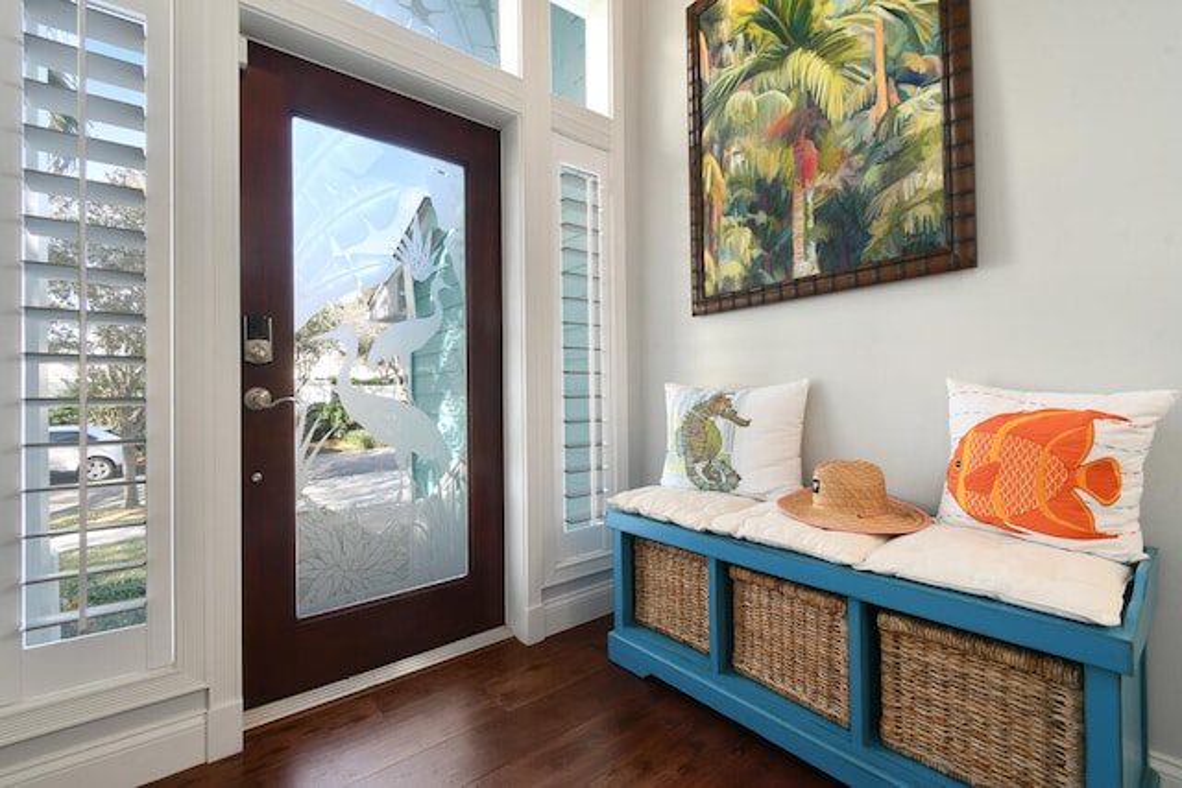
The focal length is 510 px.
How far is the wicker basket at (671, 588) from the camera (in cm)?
167.0
